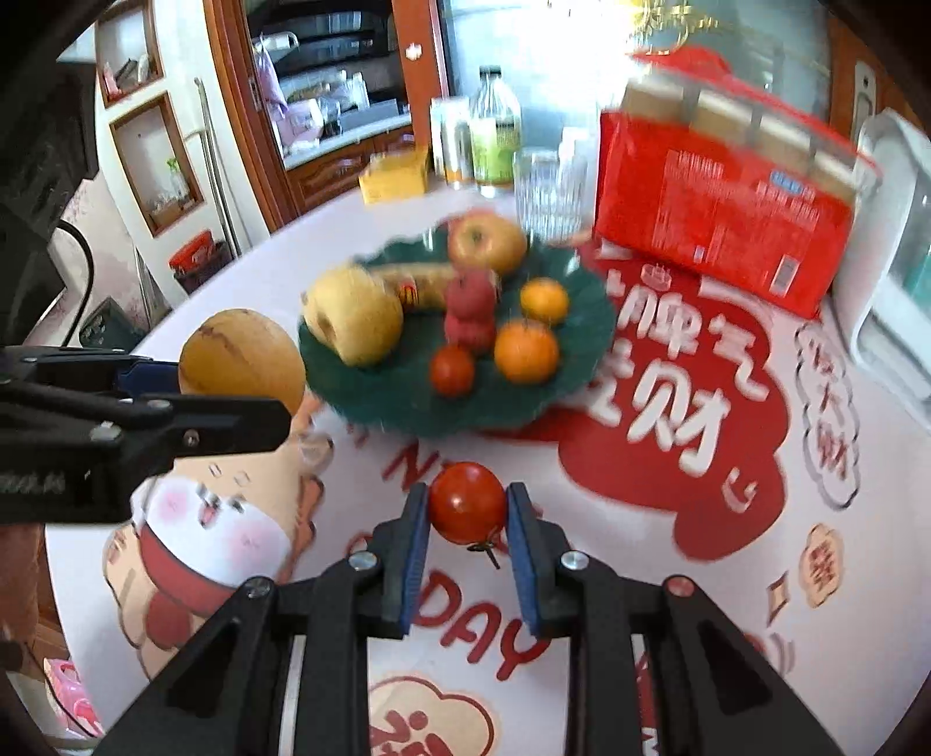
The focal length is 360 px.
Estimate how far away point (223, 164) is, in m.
0.903
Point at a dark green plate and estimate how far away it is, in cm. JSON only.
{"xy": [393, 395], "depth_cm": 22.8}
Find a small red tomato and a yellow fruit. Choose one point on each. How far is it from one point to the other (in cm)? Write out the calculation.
Small red tomato: pixel (466, 507), depth ≈ 11.1 cm
Yellow fruit: pixel (240, 353), depth ≈ 10.8 cm
Difference across the image ≈ 9.6 cm
Depth difference = 11.1 − 10.8 = 0.3 cm
Distance = √(difference across the image² + depth difference²) = √(9.6² + 0.3²) = 9.6 cm
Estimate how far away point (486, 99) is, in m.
0.354
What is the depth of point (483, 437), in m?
0.212
